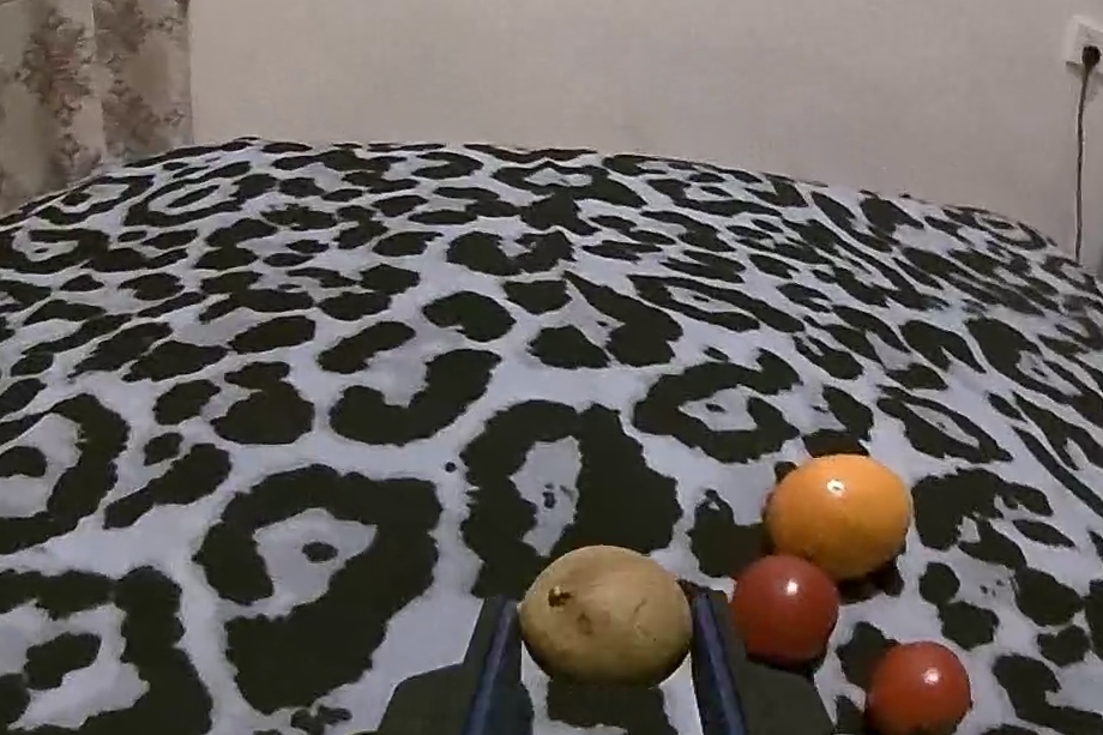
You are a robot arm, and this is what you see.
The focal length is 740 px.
**Question:** Pulling a string tight with the orange at pixel <838, 513> as the anchor and the yellowish-brown fruit at pixel <604, 613> as the far end, which way does it stretch in the image, right or left?
**Answer:** left

**Question:** If the orange at pixel <838, 513> and the yellowish-brown fruit at pixel <604, 613> were towed in a line straight toward the camera, would the orange at pixel <838, 513> be in front?
**Answer:** no

**Question:** Seen from the reverse side of a transparent slide of this photo, which side of the orange at pixel <838, 513> is the yellowish-brown fruit at pixel <604, 613> on: right or left?
**Answer:** right

